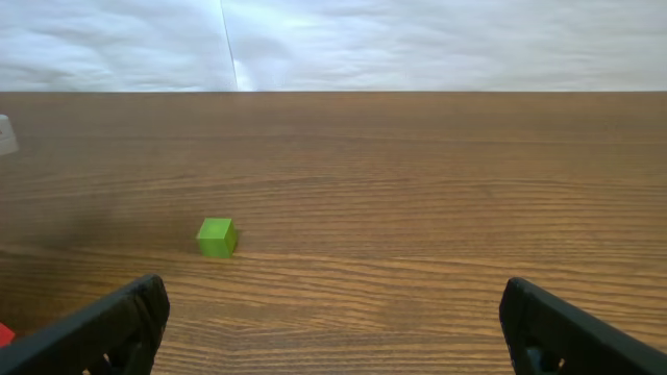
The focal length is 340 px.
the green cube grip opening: 37 millimetres.
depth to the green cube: 314 millimetres.
